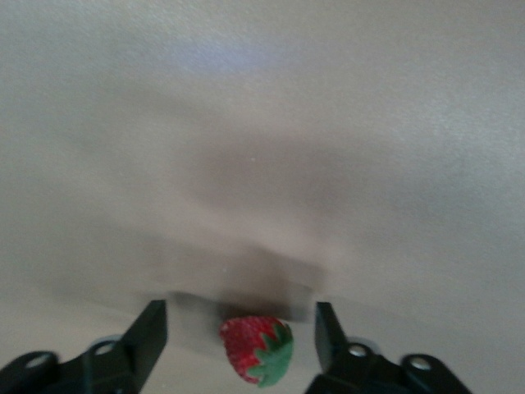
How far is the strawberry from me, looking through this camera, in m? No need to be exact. 0.14 m
